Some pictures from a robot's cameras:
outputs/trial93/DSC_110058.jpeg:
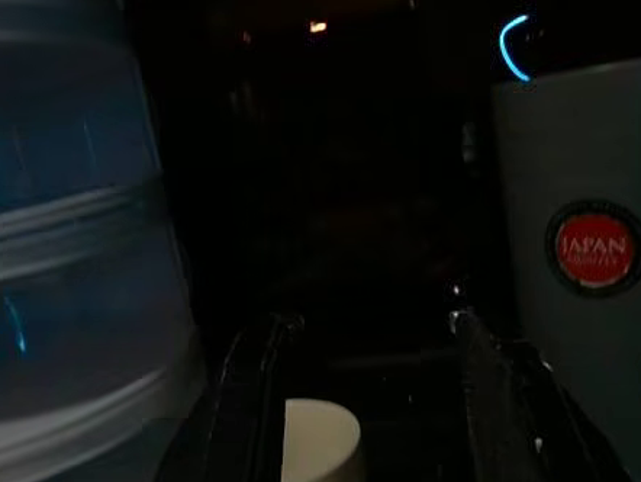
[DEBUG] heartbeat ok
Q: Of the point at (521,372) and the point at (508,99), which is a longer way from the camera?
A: The point at (508,99).
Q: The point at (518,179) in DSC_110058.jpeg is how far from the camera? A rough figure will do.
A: 12in.
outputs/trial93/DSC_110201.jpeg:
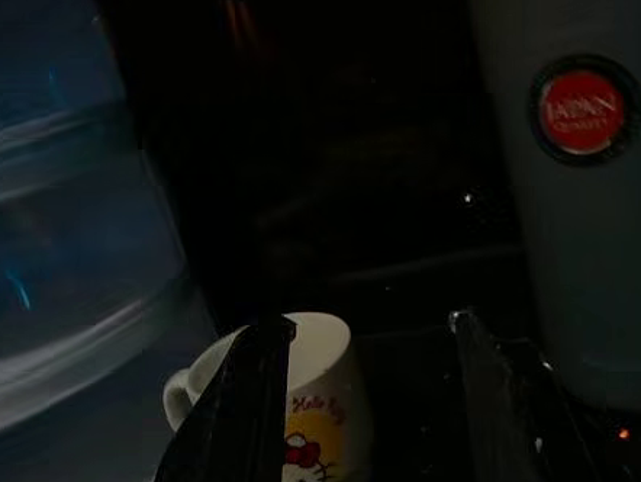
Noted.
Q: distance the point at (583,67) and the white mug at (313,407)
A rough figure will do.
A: 8in.
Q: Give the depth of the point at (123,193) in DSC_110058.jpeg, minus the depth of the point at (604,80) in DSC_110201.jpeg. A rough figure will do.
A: 5in.
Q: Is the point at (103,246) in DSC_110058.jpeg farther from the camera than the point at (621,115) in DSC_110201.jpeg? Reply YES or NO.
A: YES.
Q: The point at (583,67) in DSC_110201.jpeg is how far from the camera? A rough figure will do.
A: 10in.
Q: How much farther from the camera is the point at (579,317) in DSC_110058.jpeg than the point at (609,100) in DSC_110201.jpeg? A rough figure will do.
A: 2in.
